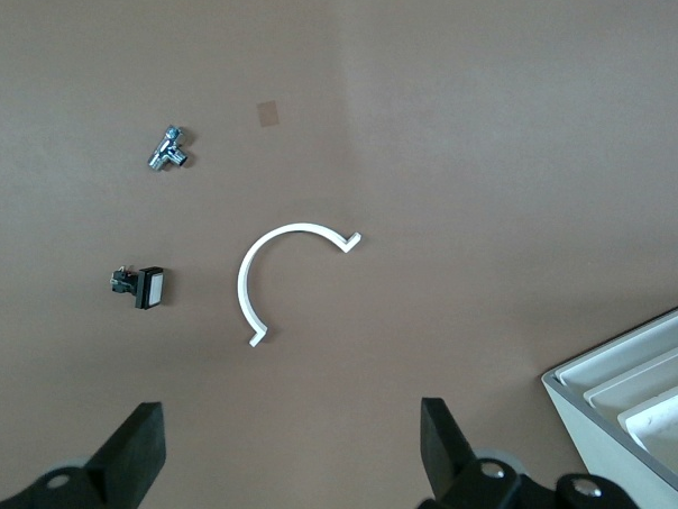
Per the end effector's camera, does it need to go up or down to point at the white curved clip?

up

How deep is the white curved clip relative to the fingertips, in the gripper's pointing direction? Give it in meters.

0.396

